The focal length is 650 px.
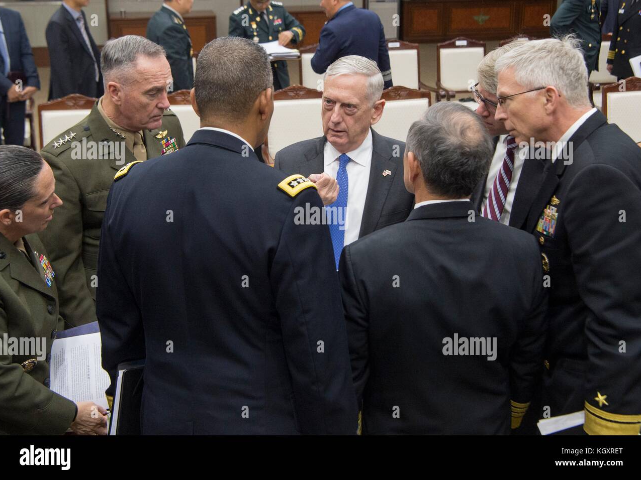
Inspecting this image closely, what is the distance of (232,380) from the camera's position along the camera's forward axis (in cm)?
140

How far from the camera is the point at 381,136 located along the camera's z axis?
2.40 m

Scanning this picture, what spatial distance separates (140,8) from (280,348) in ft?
33.6

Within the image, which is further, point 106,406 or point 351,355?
point 106,406

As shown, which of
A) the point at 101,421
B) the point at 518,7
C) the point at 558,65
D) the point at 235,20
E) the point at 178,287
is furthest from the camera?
the point at 518,7

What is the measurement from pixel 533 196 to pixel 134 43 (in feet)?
4.90

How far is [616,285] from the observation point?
4.85 ft

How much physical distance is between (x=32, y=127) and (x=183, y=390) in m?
5.47

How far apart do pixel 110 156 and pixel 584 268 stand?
167 cm

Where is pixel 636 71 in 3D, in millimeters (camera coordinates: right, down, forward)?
(2326, -1246, 4751)

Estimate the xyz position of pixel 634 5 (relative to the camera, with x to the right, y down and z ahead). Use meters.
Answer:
(2.72, -2.04, 5.59)

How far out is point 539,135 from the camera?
174 centimetres

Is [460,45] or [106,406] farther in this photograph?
[460,45]

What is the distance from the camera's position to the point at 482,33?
1091 cm

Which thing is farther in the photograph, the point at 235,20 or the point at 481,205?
the point at 235,20

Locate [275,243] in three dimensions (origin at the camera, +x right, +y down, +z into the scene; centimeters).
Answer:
(-9, 1, 134)

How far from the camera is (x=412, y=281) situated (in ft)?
4.81

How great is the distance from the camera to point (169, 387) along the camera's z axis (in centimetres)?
146

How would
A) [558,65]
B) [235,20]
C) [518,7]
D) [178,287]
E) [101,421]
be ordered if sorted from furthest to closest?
[518,7], [235,20], [101,421], [558,65], [178,287]

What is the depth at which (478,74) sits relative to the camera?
2167 millimetres

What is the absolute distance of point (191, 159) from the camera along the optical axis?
4.56ft

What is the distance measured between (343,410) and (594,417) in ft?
2.02

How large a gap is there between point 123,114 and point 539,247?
155cm
